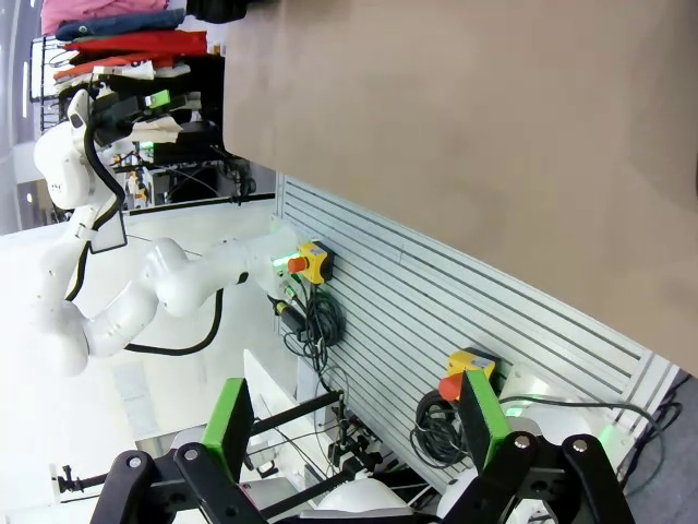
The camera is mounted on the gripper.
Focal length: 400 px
[request] distance from camera to the surface at (279, 255)?
[reply] About 1.004 m
[request] The surface at (195, 227) is it farther from camera than the surface at (207, 268)? Answer yes or no.
[reply] Yes
[request] Please verify whether the lens is less than 0.4 m from the surface at (134, 282). Answer yes or no.
[reply] No
[request] Quick one: the surface at (513, 318) or the surface at (190, 456), which is farther out from the camera?
[reply] The surface at (513, 318)
